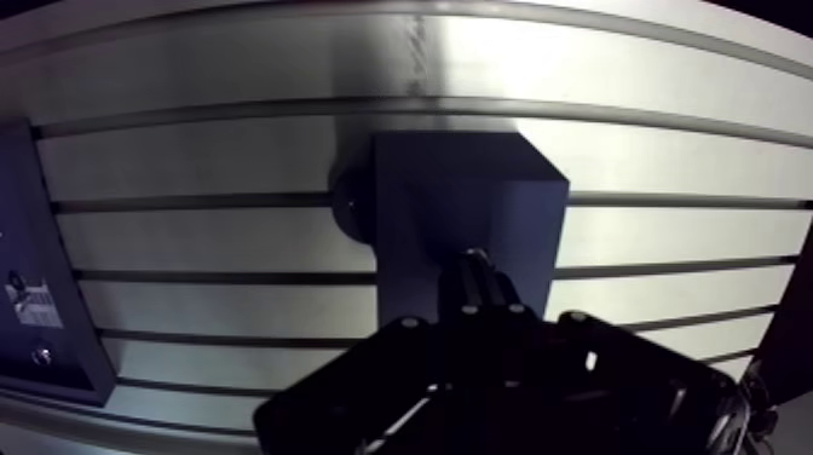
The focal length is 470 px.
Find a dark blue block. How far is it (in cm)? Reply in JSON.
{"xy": [470, 189], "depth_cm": 16.9}
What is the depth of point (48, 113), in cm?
21.0
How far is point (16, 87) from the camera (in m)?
0.201
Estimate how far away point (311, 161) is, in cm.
23.3
